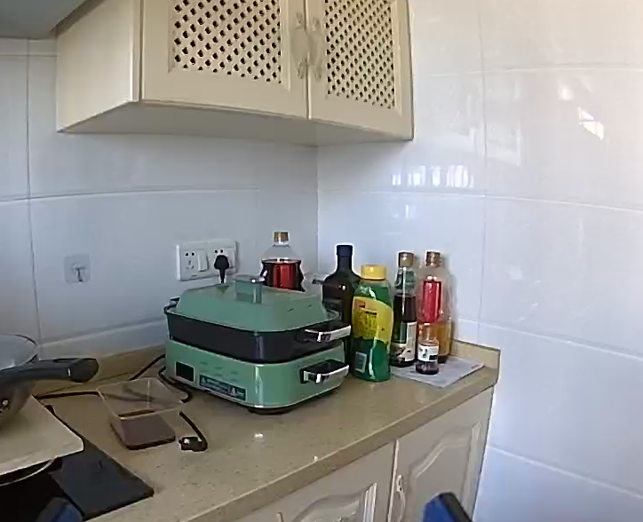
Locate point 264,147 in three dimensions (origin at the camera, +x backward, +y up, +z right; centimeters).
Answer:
(-142.0, 30.1, -14.4)

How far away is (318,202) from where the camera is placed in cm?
156.5

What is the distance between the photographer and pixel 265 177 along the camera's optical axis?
1.43m

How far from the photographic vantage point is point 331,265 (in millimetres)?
1555

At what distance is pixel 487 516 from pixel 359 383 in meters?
0.55

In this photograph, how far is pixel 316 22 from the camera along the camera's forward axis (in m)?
1.08

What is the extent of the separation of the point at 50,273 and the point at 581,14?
126.4cm

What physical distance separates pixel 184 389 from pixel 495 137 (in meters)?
0.88

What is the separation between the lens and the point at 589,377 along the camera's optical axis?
1085 millimetres

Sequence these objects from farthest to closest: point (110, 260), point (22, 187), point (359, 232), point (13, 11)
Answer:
point (359, 232)
point (110, 260)
point (22, 187)
point (13, 11)

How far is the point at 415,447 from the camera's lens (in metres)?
0.99

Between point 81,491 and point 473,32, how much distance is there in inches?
48.97

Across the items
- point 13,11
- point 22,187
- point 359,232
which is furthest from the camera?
point 359,232

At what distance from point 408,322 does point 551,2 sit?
2.698 feet

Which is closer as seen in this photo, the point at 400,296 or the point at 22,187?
the point at 22,187

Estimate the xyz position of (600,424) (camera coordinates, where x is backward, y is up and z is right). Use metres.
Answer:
(-1.064, -0.330, 0.632)

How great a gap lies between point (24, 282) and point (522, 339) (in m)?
1.08

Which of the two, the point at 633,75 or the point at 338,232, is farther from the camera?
the point at 338,232

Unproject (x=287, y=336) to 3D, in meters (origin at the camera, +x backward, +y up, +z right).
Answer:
(-0.912, -0.127, -0.057)

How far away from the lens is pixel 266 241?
1.44 meters

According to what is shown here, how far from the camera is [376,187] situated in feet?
4.71

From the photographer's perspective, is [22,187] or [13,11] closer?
[13,11]

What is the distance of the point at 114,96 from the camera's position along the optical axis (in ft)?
2.70
